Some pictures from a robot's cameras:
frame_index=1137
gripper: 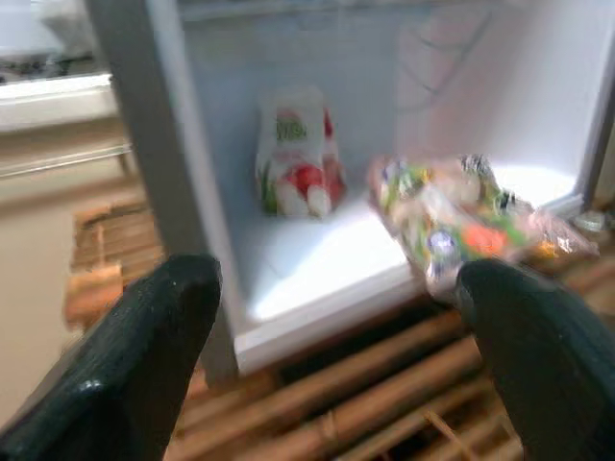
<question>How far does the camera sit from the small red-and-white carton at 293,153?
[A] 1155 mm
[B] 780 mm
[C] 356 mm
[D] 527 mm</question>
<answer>C</answer>
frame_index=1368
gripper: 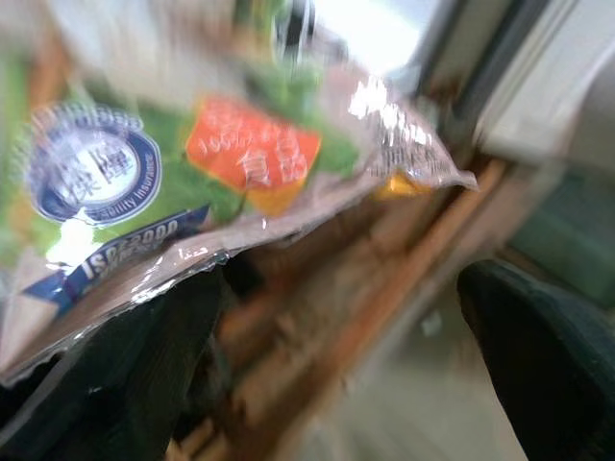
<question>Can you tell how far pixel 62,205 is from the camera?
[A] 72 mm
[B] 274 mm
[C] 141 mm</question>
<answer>A</answer>
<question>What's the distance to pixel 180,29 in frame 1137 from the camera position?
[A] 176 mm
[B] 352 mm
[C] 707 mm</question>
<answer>A</answer>
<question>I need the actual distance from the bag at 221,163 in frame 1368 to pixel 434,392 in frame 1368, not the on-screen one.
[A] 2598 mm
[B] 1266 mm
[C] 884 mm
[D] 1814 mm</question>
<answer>C</answer>
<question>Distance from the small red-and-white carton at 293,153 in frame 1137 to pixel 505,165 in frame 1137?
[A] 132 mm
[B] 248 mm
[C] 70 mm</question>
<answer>B</answer>
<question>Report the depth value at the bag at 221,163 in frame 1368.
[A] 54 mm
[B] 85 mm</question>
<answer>B</answer>
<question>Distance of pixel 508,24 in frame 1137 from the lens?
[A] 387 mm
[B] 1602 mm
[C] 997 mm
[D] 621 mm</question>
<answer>A</answer>
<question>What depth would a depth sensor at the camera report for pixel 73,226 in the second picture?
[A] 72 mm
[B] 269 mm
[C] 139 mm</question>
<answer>A</answer>
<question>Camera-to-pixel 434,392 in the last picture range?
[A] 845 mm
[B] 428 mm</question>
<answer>A</answer>
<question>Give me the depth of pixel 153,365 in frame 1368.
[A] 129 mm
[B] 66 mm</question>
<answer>B</answer>
